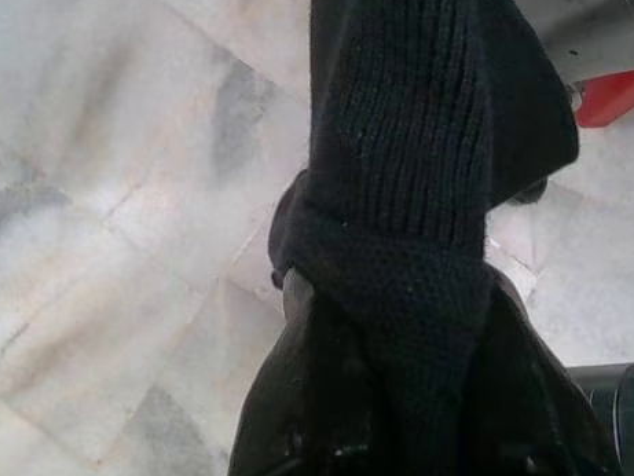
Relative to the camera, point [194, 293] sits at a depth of 80.8 centimeters.
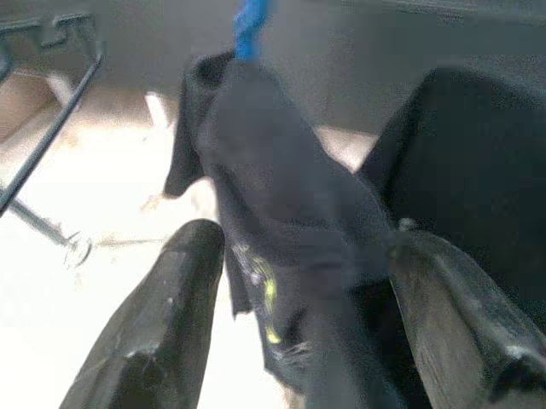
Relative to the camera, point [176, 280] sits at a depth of 6.7 centimeters.
